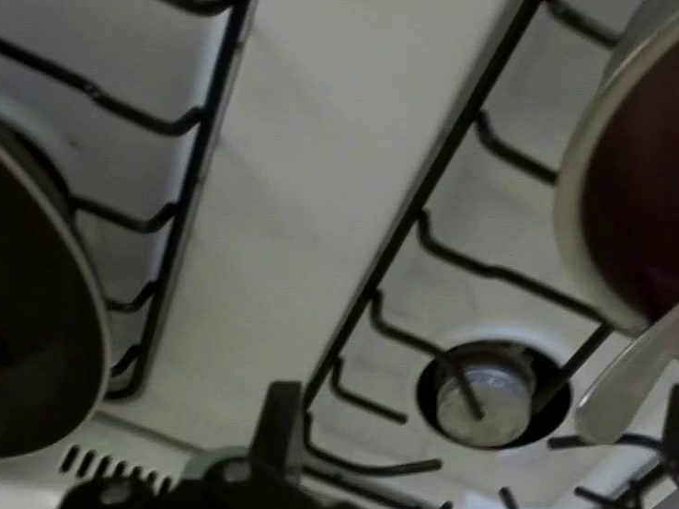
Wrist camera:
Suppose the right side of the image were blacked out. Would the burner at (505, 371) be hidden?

yes

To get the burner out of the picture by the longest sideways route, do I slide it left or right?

left

